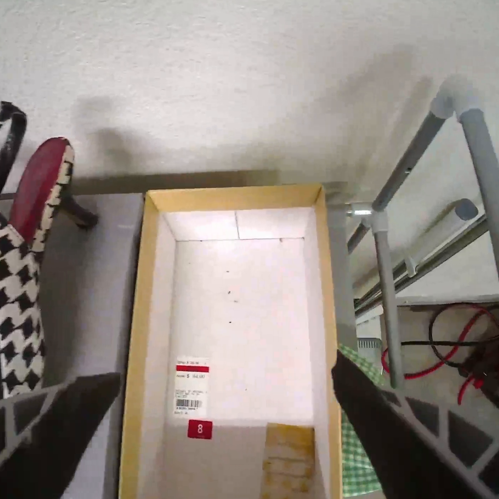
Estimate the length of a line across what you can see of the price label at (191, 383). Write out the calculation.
True span ~ 5.6 cm
Edge pixels: (189, 417), (193, 357)
Apparent span = sqrt((193 - 189)**2 + (417 - 357)**2) = 60 px
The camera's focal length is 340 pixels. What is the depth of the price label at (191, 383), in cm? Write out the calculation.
Depth = focal length * true span / apparent span = 340 * 5.6 / 60 = 31.7 cm
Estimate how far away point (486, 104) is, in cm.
24.0
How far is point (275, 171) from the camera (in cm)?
35.0
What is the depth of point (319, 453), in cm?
27.3
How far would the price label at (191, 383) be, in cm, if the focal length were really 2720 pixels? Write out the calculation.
Depth = focal length * true span / apparent span = 2720 * 5.6 / 60 = 253.9 cm
